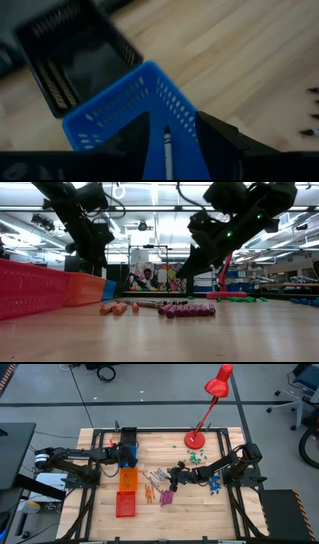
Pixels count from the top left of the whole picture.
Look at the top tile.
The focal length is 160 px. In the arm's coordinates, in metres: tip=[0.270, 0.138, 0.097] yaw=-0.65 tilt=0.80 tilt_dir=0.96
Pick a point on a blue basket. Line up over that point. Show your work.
Blue basket: at (149, 105)
Spot straight below the gripper: (172, 141)
Gap right in the picture ≈ -0.029 m
Gap up in the picture ≈ 0.047 m
Picture right, in the arm's axes = (cos(yaw), sin(yaw)) = (cos(-0.65), sin(-0.65)) = (0.796, -0.605)
Picture up, in the arm's axes = (-sin(yaw), cos(yaw)) = (0.605, 0.796)
Move = gap right · picture right + gap up · picture up = -0.029 · (0.796, -0.605) + 0.047 · (0.605, 0.796) = (0.005, 0.055) m
New position = tip + move = (0.270, 0.138) + (0.005, 0.055) = (0.275, 0.193) m
Length of the move = √(0.005² + 0.055²) = 0.055 m
Lined up to begin with (within 0.02 m)? 0.055 ≥ 0.02, so no
